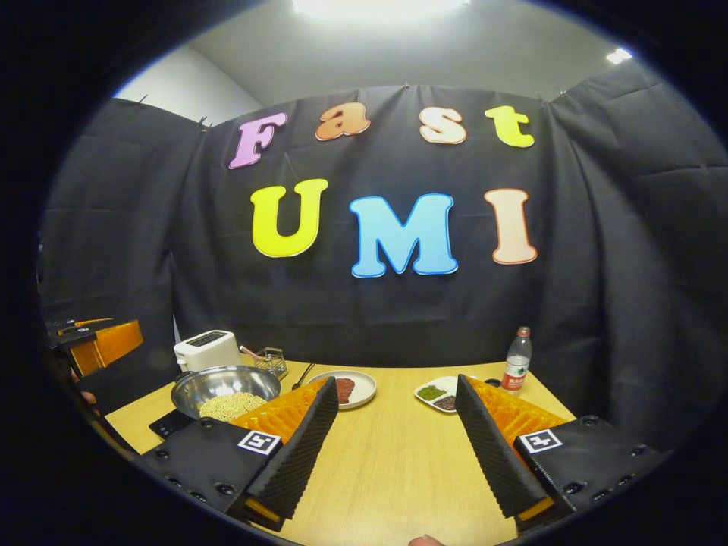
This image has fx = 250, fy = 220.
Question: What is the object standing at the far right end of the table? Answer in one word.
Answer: Bottle

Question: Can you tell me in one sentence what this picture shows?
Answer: A gripper with two dark, ridged fingers reaches over a light wooden table holding food and kitchen items, in front of a black curtain decorated with colourful letters.

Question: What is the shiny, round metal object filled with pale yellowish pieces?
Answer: It is a metal bowl.

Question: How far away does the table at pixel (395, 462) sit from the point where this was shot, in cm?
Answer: About 32.2 cm.

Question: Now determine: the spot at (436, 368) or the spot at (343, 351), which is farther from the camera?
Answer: The spot at (343, 351).

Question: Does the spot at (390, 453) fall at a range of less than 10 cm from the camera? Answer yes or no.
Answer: No.

